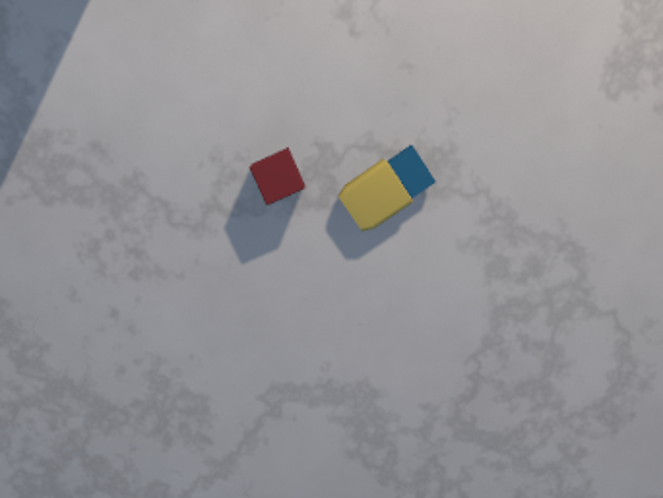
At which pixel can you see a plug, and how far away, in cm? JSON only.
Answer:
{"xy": [386, 188], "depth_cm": 34.5}

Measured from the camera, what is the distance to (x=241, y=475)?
390 millimetres

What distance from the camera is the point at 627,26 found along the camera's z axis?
0.346 metres

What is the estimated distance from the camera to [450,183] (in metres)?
0.359

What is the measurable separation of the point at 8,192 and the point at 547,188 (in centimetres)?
29.4

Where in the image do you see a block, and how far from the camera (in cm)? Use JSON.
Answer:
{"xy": [278, 177], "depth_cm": 33.2}

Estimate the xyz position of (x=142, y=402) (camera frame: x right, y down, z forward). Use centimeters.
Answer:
(-11.3, 9.2, 37.7)

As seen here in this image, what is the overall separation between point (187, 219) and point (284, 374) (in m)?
0.106

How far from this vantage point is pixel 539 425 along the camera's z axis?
0.392m

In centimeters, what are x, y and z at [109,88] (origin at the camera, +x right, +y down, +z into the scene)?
(-11.7, -8.4, 33.9)

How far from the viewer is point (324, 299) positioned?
1.211ft

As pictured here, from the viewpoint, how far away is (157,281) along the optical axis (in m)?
0.362

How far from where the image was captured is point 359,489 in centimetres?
39.6

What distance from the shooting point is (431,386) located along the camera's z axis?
0.383m
